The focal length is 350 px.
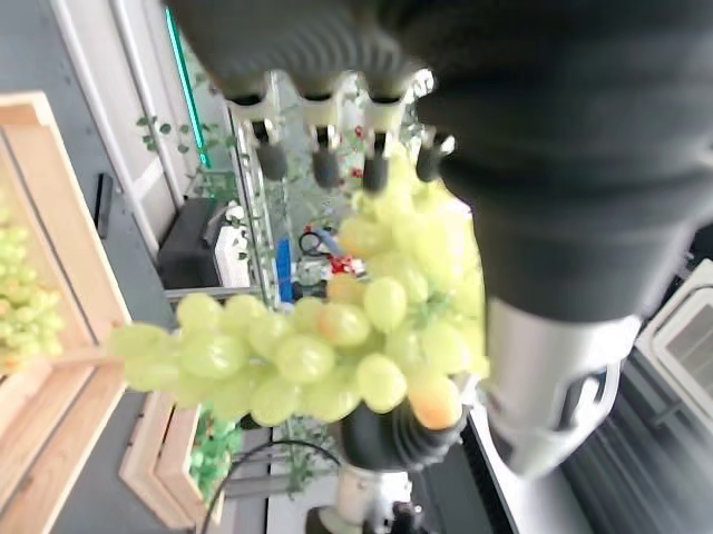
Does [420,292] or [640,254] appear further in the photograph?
[420,292]

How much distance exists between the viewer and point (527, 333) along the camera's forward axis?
84 millimetres

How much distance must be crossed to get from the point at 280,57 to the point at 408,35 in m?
0.032

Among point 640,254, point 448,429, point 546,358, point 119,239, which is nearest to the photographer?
point 640,254

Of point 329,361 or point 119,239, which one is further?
point 119,239

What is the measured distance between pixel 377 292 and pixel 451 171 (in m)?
0.081

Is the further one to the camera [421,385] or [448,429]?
[448,429]

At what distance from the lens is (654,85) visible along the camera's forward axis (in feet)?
0.152

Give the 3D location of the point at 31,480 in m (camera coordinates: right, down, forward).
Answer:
(-0.367, 0.215, 0.379)

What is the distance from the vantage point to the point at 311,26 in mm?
69

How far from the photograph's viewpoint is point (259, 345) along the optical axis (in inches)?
5.90

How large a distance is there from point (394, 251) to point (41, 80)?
25.15 inches

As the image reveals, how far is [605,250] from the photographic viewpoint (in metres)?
0.062

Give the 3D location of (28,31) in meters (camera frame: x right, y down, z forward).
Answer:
(-0.464, -0.354, 0.468)

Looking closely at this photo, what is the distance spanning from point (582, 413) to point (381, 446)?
0.496 feet

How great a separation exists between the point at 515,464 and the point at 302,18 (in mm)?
151

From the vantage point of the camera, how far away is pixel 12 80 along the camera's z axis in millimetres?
440

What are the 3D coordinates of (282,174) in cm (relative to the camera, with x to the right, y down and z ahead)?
(-3.5, -4.8, 14.9)

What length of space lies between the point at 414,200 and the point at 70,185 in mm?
423

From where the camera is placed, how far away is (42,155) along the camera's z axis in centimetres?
37.2

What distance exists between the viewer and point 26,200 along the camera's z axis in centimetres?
38.9

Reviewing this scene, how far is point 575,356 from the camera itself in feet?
0.268

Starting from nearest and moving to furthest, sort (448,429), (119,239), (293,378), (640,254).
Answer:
(640,254)
(293,378)
(448,429)
(119,239)
